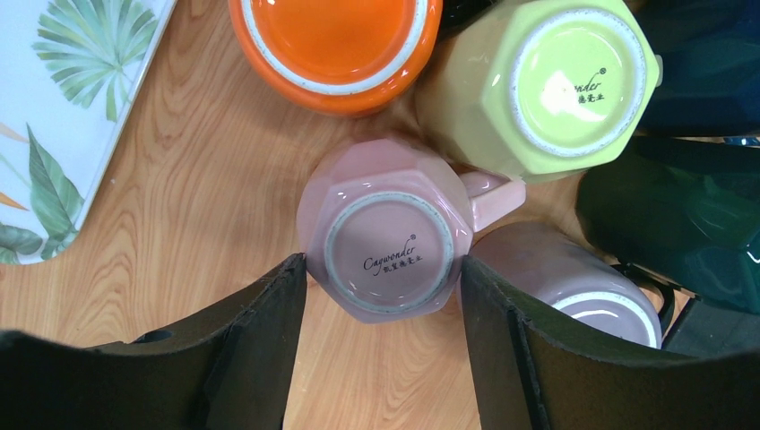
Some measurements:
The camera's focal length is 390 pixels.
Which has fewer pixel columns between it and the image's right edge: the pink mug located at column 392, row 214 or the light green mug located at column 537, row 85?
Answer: the light green mug
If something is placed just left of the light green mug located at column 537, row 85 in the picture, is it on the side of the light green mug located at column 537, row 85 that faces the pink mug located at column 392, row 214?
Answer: yes
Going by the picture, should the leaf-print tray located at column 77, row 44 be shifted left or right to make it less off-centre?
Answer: right
